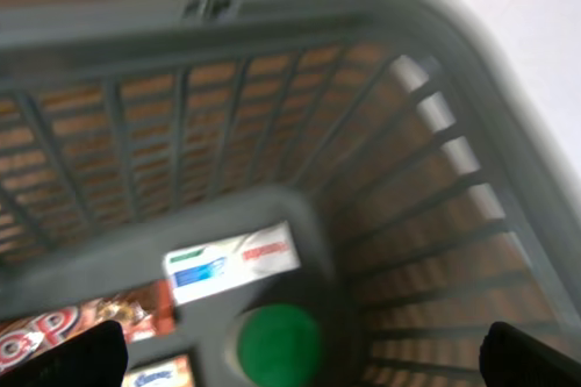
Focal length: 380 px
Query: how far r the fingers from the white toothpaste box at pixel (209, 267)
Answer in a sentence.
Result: The straight-line distance between the gripper tips and the white toothpaste box at pixel (209, 267) is 271 millimeters.
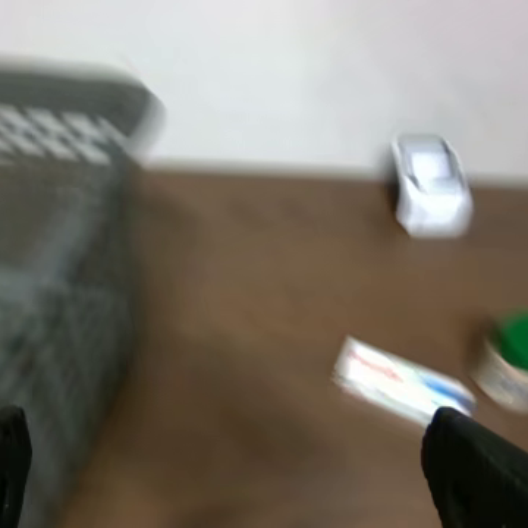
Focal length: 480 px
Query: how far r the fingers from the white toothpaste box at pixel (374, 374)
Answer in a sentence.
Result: The straight-line distance between the gripper tips and the white toothpaste box at pixel (374, 374) is 437 millimeters.
